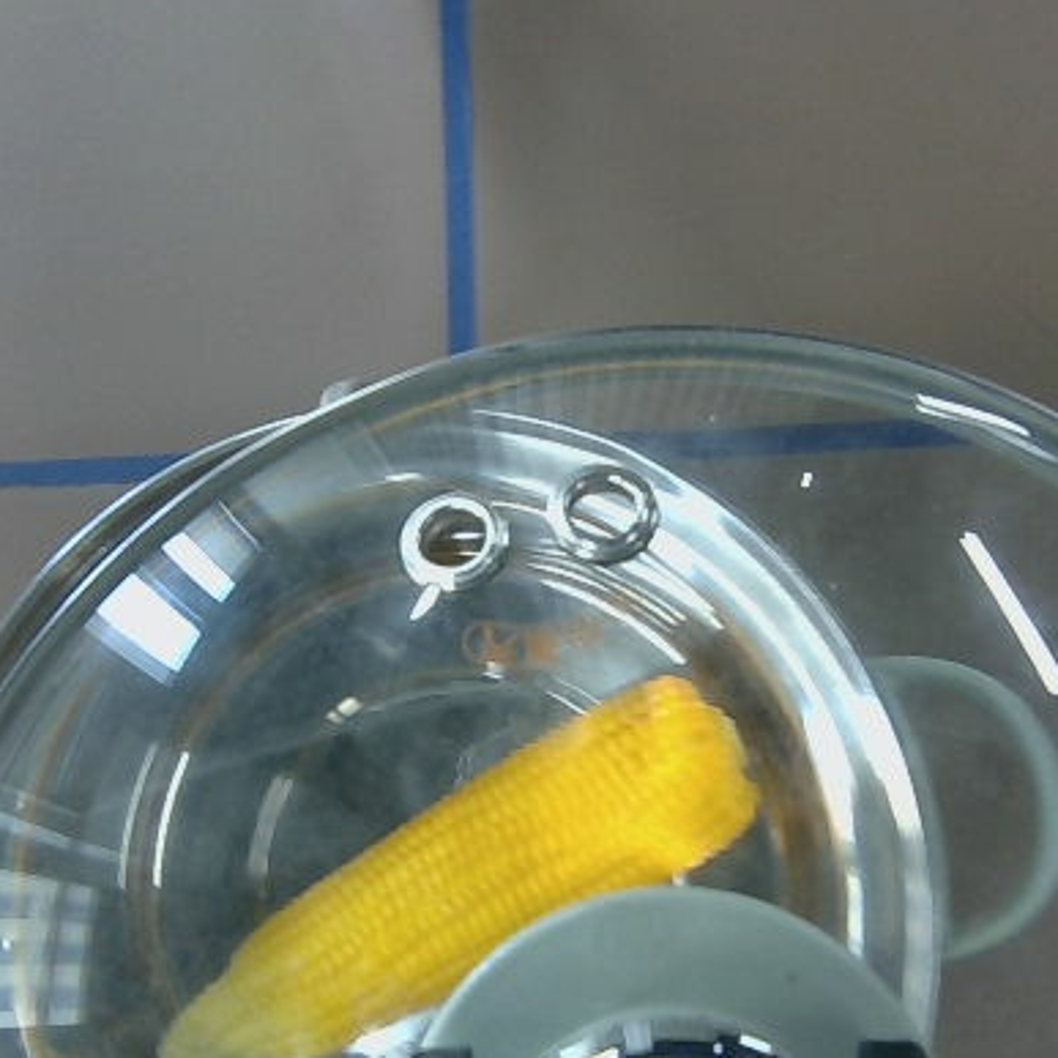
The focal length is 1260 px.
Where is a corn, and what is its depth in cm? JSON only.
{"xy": [321, 969], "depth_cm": 23.9}
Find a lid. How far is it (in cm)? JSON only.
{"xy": [580, 512], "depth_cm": 22.7}
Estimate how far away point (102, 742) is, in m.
0.220
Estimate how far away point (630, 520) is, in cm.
22.6
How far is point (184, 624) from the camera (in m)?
0.221
